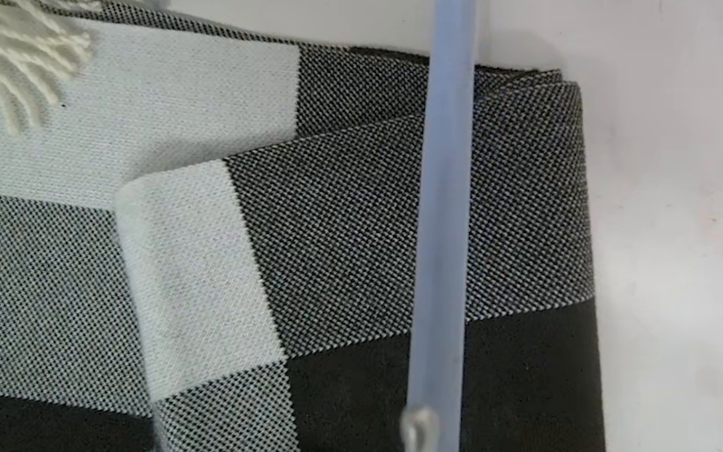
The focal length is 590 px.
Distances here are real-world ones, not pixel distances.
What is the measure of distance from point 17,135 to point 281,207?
11.5 centimetres

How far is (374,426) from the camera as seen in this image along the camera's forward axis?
0.22 m

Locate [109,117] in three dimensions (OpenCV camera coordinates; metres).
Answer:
(-0.102, -0.043, 0.254)

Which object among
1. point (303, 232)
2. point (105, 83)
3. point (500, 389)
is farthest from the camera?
point (105, 83)

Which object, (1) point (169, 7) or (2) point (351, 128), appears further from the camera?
(1) point (169, 7)

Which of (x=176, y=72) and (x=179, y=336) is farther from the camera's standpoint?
(x=176, y=72)

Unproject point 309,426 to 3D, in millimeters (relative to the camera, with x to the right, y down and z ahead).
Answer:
(-18, 67, 224)

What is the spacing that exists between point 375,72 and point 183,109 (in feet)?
0.26

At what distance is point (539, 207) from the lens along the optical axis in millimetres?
215

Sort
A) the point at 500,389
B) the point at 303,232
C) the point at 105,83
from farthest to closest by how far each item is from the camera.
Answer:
the point at 105,83
the point at 303,232
the point at 500,389

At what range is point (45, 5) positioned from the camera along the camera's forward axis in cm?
25.4

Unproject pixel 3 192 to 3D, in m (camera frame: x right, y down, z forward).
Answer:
(-0.143, -0.014, 0.257)

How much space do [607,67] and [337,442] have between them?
0.17 meters

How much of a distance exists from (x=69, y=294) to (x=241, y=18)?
0.12 meters

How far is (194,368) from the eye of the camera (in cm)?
22.4

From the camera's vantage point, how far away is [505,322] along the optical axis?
212 mm

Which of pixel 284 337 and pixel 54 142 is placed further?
pixel 54 142

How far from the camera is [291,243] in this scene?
233 millimetres

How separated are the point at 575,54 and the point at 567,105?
32 mm

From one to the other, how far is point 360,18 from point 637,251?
14.6 cm

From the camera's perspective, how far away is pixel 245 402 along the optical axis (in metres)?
0.22

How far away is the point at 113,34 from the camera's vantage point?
25.6 cm

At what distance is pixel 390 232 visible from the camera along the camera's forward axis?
0.23 m
